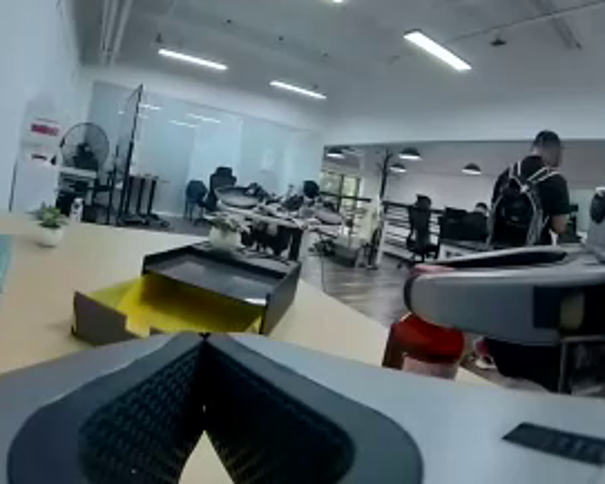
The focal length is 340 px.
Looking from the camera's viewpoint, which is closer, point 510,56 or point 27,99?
point 27,99

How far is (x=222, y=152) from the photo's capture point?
5.410 meters

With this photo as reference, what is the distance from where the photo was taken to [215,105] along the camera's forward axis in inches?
205.86

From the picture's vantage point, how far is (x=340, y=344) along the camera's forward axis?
0.557 m

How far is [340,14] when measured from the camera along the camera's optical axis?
4430 mm

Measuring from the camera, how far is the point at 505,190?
219.5 centimetres

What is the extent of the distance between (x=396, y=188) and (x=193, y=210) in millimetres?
3711

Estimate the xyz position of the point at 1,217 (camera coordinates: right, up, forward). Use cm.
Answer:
(-80.8, 2.8, 68.9)

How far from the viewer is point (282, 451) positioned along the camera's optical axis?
8.2 cm

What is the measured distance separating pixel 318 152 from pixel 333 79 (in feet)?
4.664

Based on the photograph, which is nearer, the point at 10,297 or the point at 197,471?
the point at 197,471

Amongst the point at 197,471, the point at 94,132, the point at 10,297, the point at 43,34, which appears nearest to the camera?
the point at 197,471

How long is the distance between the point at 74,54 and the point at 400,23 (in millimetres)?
4833

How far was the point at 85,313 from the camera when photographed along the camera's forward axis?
341mm

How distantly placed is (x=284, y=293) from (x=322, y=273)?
404.0 cm

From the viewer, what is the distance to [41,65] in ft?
5.926

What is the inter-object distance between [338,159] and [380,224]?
1.463 metres

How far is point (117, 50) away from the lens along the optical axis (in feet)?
13.626

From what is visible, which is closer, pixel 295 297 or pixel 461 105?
pixel 295 297

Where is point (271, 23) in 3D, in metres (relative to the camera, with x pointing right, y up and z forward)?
(-0.353, 3.554, 4.812)

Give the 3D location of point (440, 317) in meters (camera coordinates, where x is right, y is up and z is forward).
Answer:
(0.070, -0.039, 0.178)

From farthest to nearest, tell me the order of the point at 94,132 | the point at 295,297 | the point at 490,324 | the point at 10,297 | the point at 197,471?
the point at 94,132 → the point at 295,297 → the point at 10,297 → the point at 197,471 → the point at 490,324

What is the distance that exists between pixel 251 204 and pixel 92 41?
4.589 m
